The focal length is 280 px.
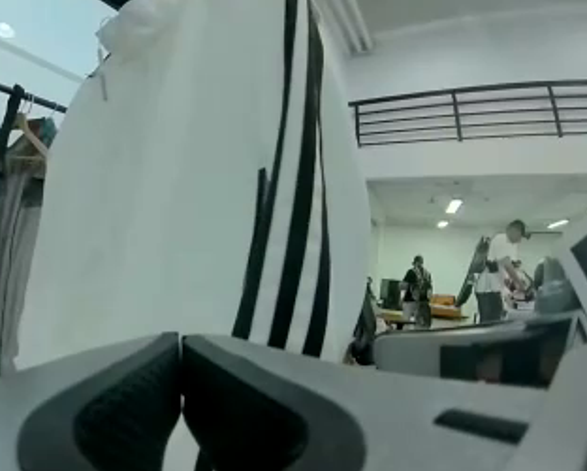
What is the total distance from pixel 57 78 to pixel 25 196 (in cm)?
78.0

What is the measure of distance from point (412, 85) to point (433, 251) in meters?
3.29

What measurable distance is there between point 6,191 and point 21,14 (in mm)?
950

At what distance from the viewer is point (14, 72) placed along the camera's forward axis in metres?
0.68

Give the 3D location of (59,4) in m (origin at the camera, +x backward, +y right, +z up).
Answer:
(-0.805, -1.065, 1.176)

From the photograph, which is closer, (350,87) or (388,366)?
(388,366)

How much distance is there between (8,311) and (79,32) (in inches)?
55.06

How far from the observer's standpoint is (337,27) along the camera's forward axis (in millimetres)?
4187

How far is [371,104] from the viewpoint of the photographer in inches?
181.75

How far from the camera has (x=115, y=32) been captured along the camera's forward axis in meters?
0.27

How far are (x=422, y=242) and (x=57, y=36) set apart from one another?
22.025 ft

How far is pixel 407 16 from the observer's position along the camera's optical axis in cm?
432.3

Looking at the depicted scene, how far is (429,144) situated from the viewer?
13.824 feet

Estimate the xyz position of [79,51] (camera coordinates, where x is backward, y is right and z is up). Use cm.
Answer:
(-96.9, -100.7, 94.3)

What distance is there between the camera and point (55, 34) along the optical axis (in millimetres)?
826

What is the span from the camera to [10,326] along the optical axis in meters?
0.55

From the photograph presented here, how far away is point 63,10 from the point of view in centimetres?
83.2

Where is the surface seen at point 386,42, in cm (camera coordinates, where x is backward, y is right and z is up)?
(-463.5, 187.8, 327.5)

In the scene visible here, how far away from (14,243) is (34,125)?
377 mm
